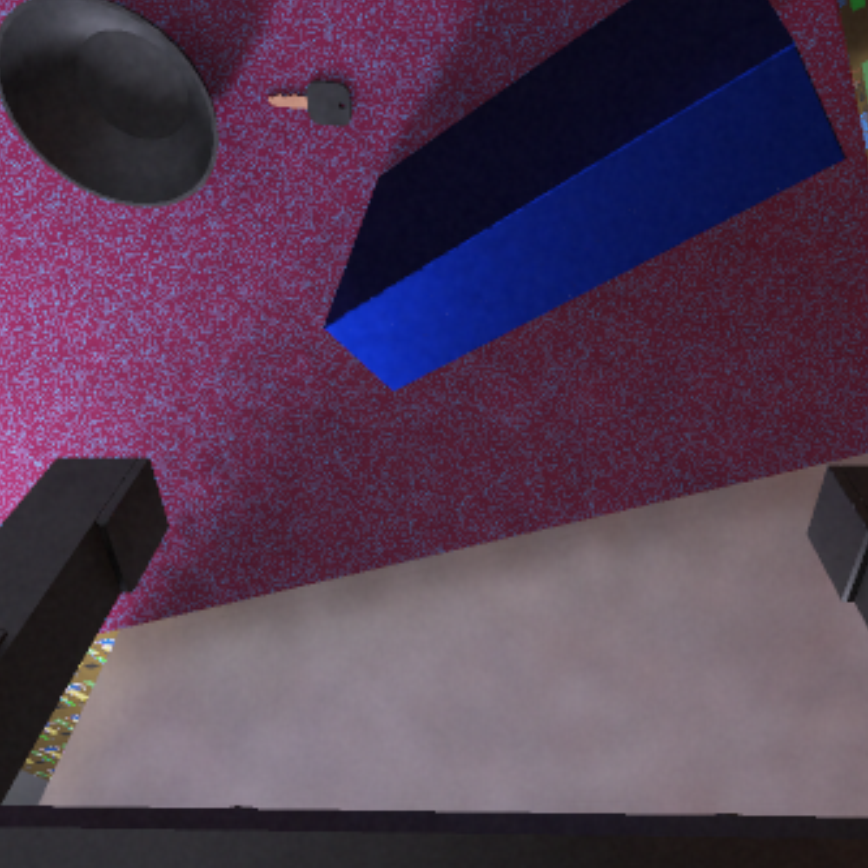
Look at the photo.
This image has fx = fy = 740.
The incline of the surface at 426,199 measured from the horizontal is 90°.
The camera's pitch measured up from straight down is 49°.
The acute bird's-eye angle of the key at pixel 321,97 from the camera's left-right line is 0°.
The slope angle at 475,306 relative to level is 0°.
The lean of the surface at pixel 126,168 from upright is 39°.
